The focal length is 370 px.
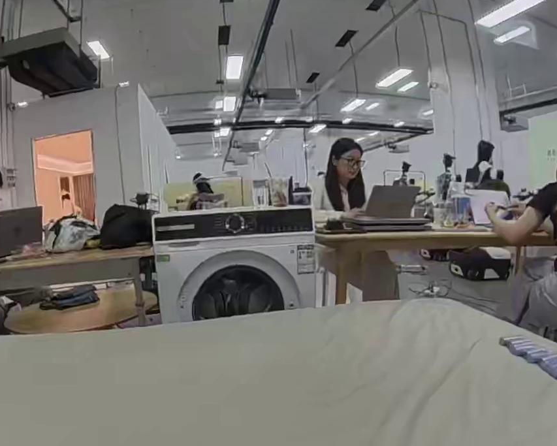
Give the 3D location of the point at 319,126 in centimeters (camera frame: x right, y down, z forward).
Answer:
(94.9, -218.9, 829.8)

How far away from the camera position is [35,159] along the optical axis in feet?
17.789

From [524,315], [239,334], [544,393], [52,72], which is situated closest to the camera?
[544,393]

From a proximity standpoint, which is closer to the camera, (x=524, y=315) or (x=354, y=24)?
(x=524, y=315)

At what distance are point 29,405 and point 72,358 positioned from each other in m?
0.219

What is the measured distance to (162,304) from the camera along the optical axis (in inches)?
49.58

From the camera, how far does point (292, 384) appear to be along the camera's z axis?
1.814 ft

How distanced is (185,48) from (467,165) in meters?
5.895

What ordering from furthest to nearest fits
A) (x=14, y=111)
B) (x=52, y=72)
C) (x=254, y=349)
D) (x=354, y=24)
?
(x=354, y=24)
(x=14, y=111)
(x=52, y=72)
(x=254, y=349)

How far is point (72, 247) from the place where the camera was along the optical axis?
1.299 meters

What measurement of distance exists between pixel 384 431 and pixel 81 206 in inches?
268.22

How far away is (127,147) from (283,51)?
4506 millimetres

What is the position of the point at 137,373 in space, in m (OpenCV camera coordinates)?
(-0.252, 0.267, 0.593)

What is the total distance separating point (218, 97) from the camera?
8.002m

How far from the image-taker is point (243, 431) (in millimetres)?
421

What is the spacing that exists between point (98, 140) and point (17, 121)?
1570 mm

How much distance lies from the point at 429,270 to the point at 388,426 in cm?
424.0

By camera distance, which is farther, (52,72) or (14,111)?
(14,111)

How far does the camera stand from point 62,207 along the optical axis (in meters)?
6.036

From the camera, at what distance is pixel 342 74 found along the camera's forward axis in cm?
844.2

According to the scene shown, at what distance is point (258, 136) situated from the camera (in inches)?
319.76

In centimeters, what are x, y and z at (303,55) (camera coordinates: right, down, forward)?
(68.8, -399.2, 839.9)

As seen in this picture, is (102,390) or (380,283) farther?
(380,283)
